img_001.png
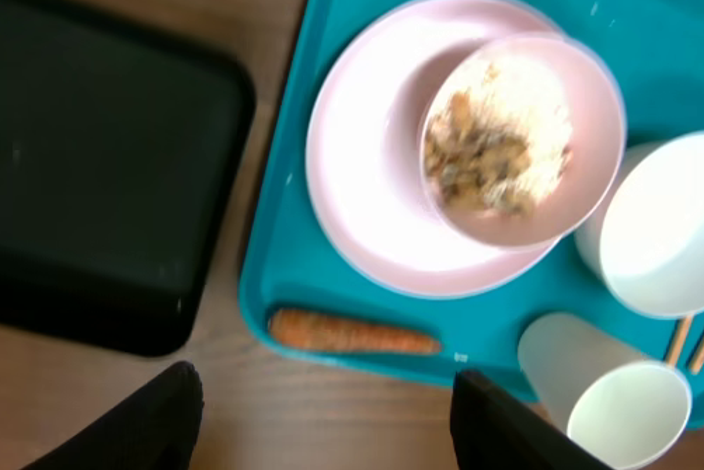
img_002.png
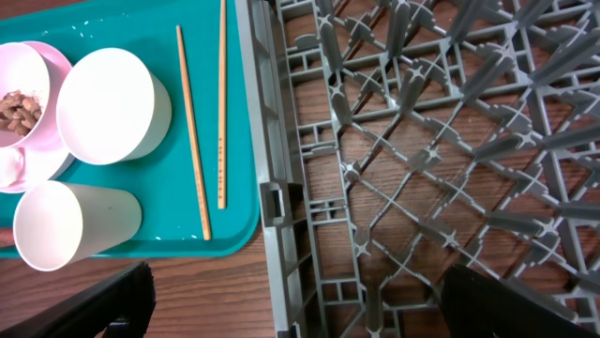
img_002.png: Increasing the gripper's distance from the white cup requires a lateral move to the right.
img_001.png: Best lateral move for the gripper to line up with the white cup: right.
